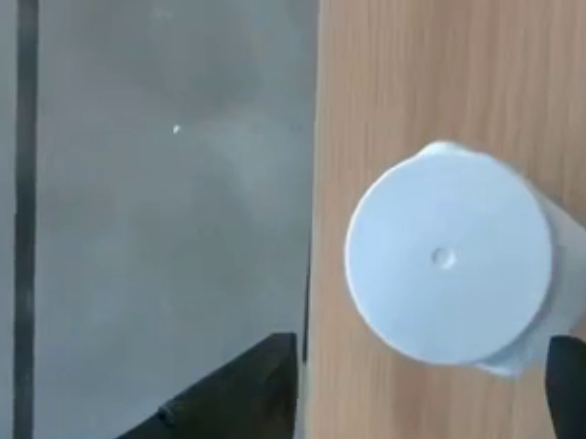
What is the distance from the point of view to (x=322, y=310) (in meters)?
0.209

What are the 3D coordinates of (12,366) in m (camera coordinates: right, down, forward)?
(-0.735, 0.394, 1.740)

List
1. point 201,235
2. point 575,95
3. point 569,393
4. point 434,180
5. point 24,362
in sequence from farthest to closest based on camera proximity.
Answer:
point 24,362, point 201,235, point 575,95, point 434,180, point 569,393

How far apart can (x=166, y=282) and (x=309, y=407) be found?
1.332 metres

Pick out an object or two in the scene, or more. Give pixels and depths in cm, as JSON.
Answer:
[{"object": "white jar", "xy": [455, 282], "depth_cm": 10.7}]

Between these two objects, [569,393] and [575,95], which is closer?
[569,393]

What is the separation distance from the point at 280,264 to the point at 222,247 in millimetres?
153

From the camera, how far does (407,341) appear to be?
111 mm

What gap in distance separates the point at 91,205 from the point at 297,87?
2.041 feet

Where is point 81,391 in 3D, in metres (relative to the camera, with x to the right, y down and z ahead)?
(-0.522, 0.435, 1.620)

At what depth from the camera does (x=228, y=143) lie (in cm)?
143.9

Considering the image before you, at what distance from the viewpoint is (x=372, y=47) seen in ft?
0.675

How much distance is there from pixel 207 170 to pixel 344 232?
127.9 cm

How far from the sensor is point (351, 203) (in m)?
0.207

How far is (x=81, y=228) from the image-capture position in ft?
5.375

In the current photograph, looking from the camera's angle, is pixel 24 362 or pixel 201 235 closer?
pixel 201 235

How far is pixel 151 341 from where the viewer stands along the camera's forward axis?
152.1cm

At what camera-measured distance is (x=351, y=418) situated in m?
0.202
